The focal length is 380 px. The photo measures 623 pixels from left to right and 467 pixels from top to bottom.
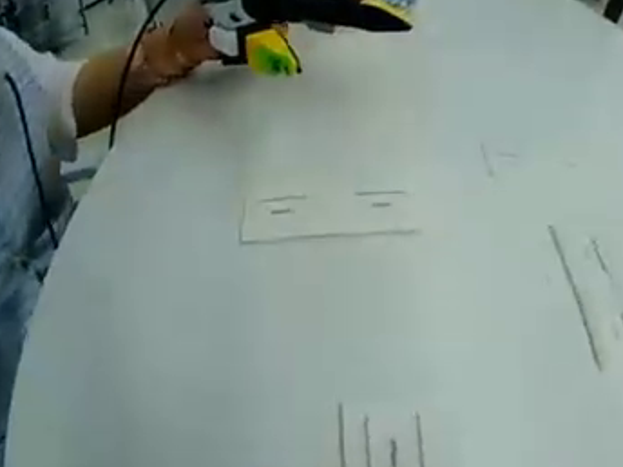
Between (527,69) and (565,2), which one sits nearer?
(527,69)

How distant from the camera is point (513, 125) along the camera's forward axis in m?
0.31

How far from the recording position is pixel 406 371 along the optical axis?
0.16 meters

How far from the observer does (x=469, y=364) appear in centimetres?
16.4

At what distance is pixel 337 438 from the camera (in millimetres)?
145

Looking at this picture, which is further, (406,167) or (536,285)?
(406,167)

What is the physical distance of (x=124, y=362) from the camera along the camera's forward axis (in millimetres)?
174

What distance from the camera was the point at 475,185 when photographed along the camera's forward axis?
9.82 inches

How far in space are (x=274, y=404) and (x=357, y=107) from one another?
0.814 ft

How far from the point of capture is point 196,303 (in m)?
0.19

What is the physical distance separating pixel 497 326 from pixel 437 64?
33.1cm

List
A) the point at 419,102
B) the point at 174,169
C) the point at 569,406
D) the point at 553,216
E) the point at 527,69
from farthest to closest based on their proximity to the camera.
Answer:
the point at 527,69 > the point at 419,102 > the point at 174,169 > the point at 553,216 > the point at 569,406

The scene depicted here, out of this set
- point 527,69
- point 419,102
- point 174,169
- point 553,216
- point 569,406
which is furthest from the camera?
point 527,69

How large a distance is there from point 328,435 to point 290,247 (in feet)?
0.34

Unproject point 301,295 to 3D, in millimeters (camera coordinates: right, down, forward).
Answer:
(-5, 32, 194)

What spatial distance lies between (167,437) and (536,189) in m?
0.28

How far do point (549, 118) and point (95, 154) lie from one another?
1.422ft

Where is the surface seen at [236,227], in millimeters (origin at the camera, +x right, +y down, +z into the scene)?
(-45, -5, 228)

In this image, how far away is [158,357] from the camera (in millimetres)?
175

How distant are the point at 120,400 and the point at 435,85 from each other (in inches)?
14.49

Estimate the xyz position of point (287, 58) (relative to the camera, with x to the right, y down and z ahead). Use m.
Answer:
(-0.021, -0.113, 0.229)

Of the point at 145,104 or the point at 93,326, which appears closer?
the point at 93,326

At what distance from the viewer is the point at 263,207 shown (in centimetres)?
23.8
